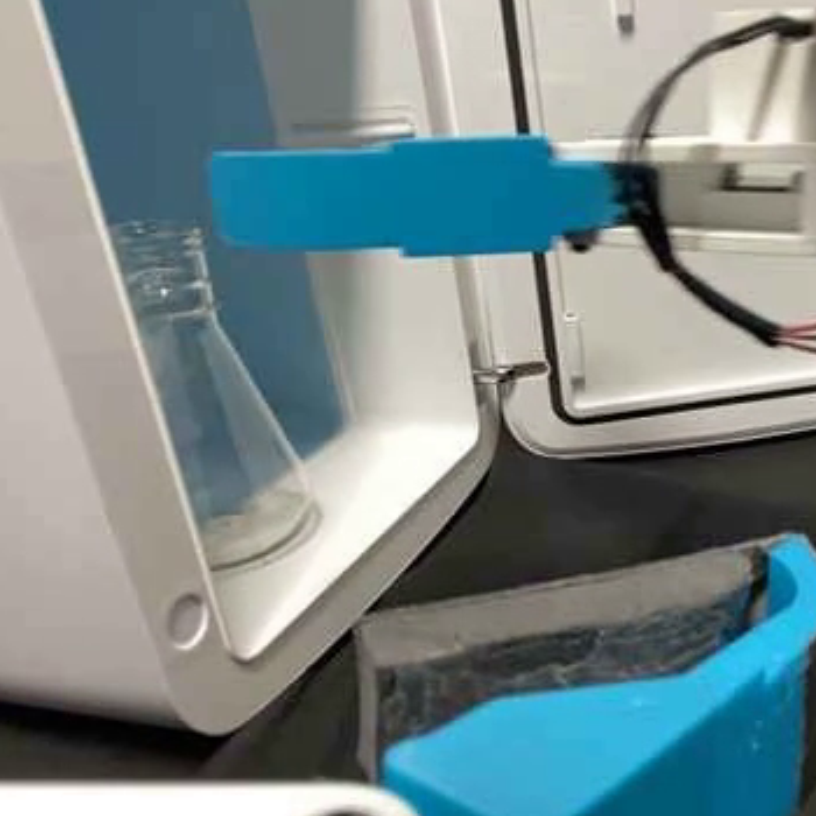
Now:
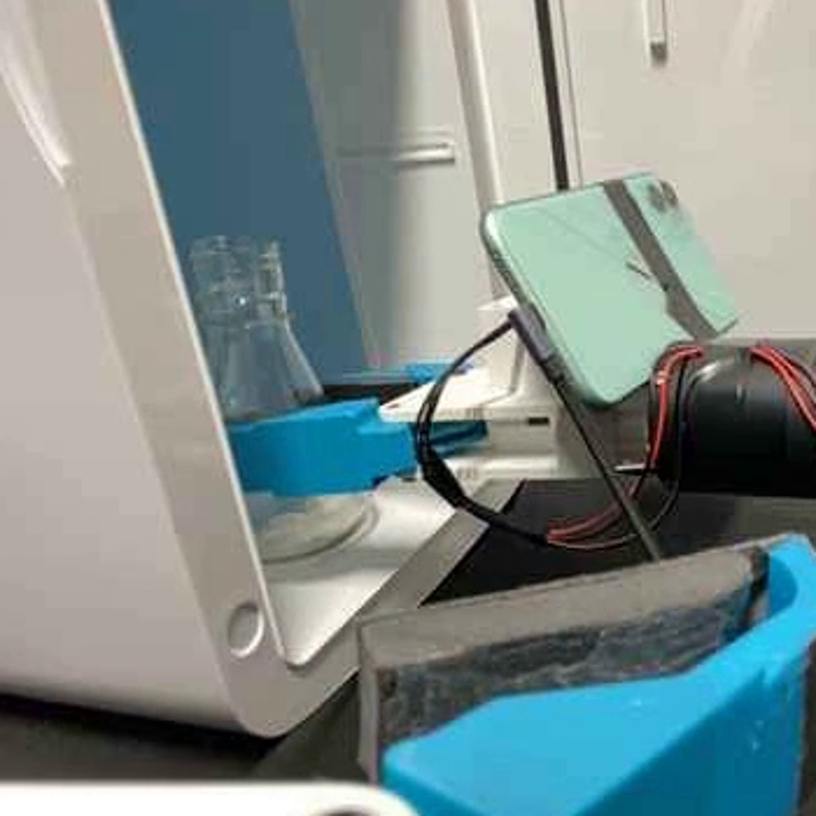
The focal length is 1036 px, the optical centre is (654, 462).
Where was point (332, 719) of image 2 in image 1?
[282, 717]
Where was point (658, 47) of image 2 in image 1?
[625, 20]
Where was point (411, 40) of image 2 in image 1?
[366, 8]
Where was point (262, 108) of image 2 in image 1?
[209, 78]
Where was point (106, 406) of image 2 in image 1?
[31, 387]
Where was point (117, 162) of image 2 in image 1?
[39, 124]
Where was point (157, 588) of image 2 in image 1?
[92, 580]
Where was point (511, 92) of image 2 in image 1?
[472, 63]
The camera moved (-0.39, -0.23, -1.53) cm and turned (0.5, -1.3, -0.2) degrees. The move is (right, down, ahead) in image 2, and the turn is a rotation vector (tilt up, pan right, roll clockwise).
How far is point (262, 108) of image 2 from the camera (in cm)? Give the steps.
Match in image 1: (209, 78)
Lens distortion: too large to triangulate
Depth ≈ 49.1 cm
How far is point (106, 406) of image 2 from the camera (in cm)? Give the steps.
Match in image 1: (31, 387)
Lens distortion: too large to triangulate
Depth ≈ 32.4 cm
